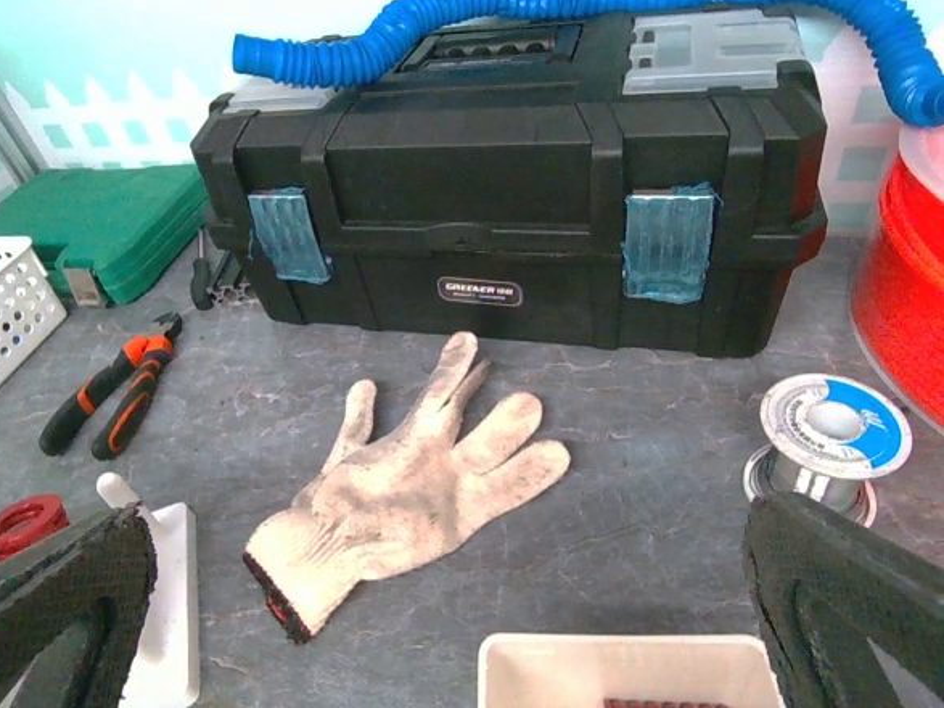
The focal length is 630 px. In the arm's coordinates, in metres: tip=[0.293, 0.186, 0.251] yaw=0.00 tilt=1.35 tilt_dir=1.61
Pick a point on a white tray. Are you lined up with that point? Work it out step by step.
White tray: pixel (623, 666)
Where the gripper would land if it went straight down: below the image
Error right in the image ≈ 0.048 m
Error up in the image ≈ 0.050 m
Image right, in the arm's axes = (cos(yaw), sin(yaw)) = (cos(0.00), sin(0.00)) = (1.000, 0.000)
Image up, in the arm's axes = (-sin(yaw), cos(yaw)) = (0.000, 1.000)
Move = error right × image right + error up × image up = 0.048 × (1.000, 0.000) + 0.050 × (0.000, 1.000) = (0.048, 0.050) m
Goal = tip + move = (0.293, 0.186) + (0.048, 0.050) = (0.341, 0.236) m
Length of the move = √(0.048² + 0.050²) = 0.069 m
Lined up (within 0.02 m)? 0.069 ≥ 0.02, so no
